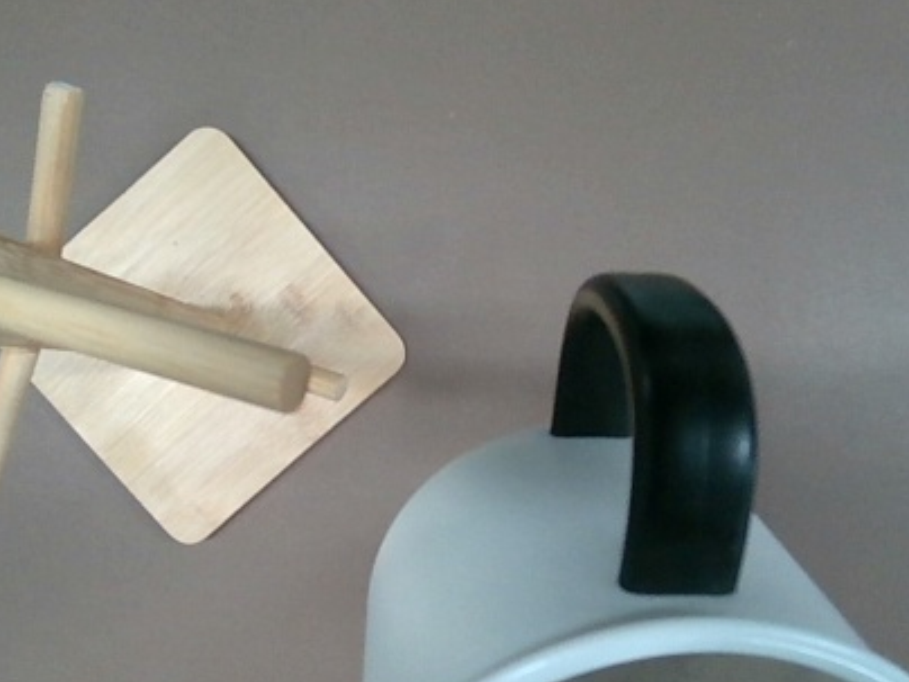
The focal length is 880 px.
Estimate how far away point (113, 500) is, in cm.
46.7
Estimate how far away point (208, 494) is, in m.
0.458
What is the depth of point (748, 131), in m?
0.459
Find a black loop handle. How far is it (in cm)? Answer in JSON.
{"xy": [651, 356], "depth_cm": 11.2}
